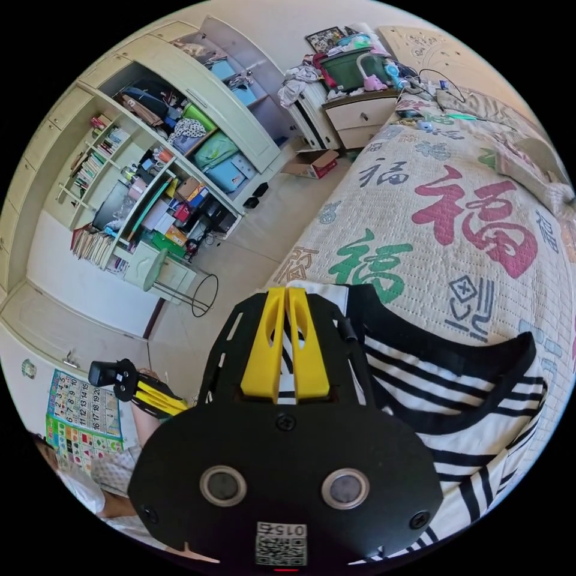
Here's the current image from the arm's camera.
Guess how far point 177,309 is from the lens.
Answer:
153.5 centimetres
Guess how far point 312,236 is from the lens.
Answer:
29.4 centimetres
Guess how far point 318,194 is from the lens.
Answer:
109.3 centimetres
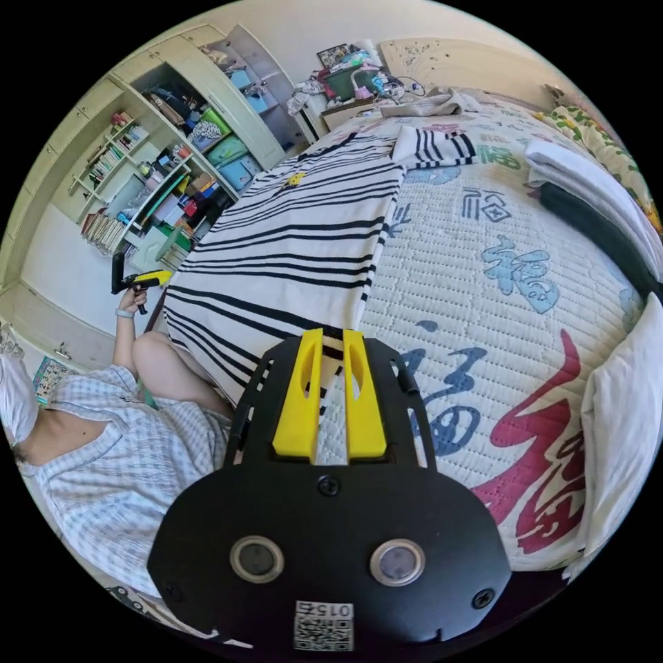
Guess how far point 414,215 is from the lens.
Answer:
19.6 centimetres
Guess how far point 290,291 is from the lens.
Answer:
21.8 centimetres
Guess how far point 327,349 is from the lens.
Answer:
17.1 centimetres
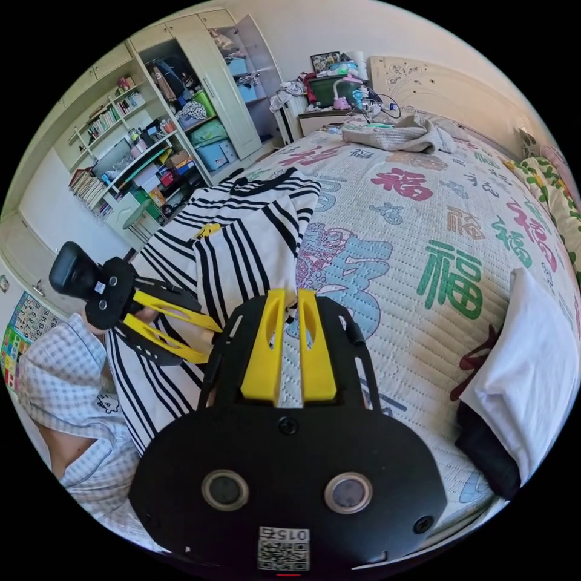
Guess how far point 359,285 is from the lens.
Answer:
18.5 centimetres
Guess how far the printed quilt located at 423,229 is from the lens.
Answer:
19.1 centimetres
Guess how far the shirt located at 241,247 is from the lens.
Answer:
27.2 centimetres
